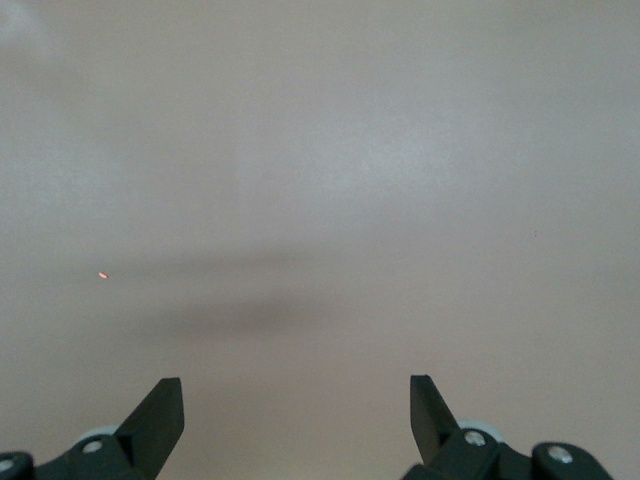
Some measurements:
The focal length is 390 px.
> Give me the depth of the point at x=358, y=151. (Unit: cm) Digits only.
60.0
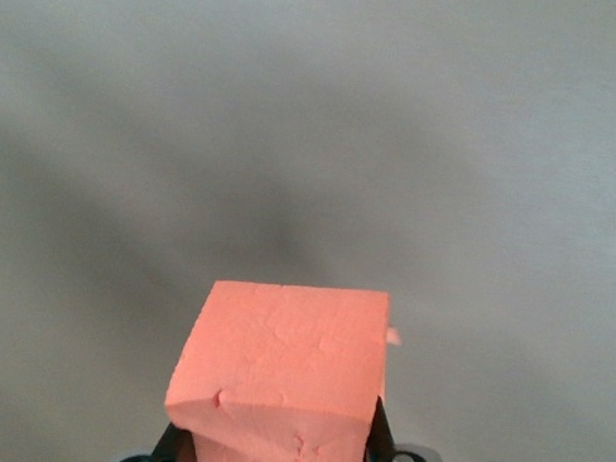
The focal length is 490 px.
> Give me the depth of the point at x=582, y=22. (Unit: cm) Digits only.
25.4
